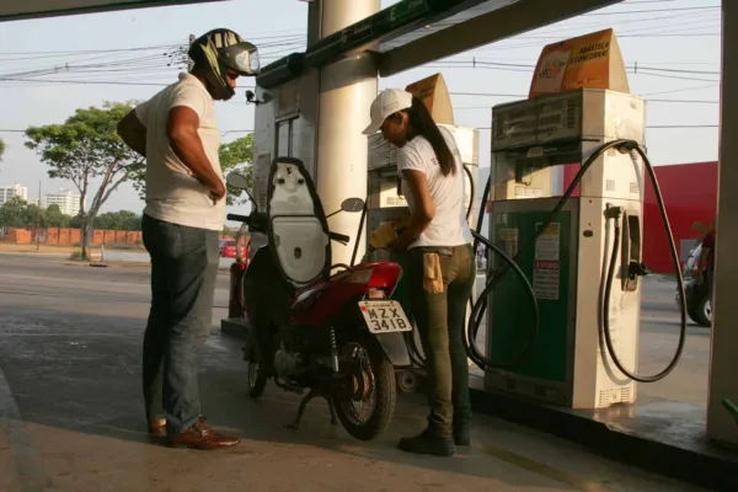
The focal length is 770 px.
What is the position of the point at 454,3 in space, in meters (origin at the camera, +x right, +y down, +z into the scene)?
(0.60, -1.72, 5.43)

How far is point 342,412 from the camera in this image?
4391 millimetres

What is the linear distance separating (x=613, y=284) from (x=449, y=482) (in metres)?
1.91

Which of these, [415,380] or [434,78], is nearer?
[415,380]

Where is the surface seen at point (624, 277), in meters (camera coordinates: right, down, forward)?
(1.63, 0.20, 4.90)

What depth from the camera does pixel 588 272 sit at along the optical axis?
4812 mm

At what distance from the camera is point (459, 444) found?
432 centimetres

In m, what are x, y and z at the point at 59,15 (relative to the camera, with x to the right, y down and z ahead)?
(-4.29, -3.20, 10.64)

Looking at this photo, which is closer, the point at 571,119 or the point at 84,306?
the point at 571,119

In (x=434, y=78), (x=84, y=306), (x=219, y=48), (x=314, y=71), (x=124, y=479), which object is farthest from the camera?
(x=84, y=306)

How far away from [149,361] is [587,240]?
108 inches

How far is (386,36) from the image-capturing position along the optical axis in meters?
6.41

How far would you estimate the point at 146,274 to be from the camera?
24281 millimetres

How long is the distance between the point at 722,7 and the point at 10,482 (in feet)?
13.5

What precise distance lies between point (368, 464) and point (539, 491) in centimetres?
86

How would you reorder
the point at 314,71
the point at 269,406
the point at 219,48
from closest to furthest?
the point at 219,48, the point at 269,406, the point at 314,71

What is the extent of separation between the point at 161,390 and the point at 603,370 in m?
2.69

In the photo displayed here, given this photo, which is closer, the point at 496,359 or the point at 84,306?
the point at 496,359

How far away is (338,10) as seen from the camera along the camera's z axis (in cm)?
799

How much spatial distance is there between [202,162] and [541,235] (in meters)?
2.32

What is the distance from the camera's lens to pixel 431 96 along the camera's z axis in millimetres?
6414

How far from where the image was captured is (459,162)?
435 centimetres

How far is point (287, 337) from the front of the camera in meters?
4.91
